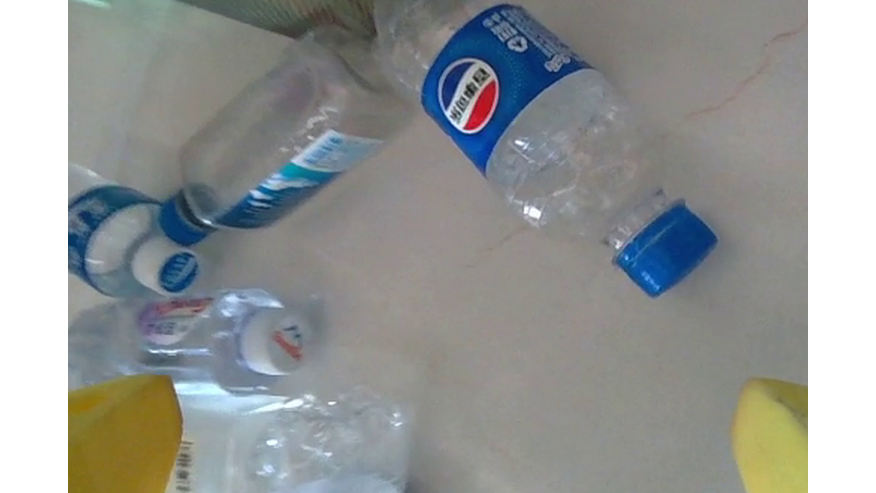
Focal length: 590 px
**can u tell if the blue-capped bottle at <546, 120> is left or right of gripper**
right

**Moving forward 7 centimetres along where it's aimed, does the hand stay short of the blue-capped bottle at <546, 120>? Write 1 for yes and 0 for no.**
1

